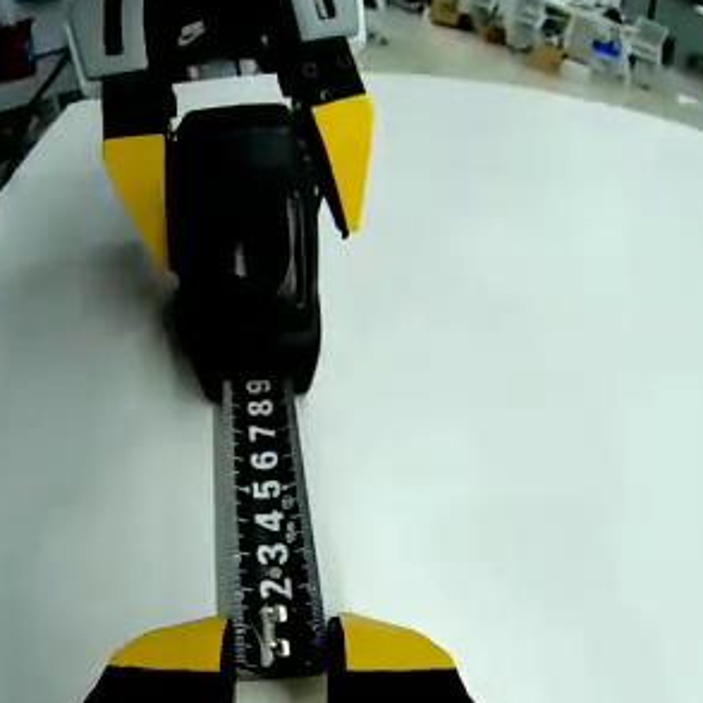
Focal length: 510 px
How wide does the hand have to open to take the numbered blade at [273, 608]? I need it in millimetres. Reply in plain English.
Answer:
The numbered blade at [273, 608] is roughly 25 mm across.
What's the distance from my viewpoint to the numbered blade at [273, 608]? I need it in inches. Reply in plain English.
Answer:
From where the picture was taken, the numbered blade at [273, 608] is about 4.7 in away.
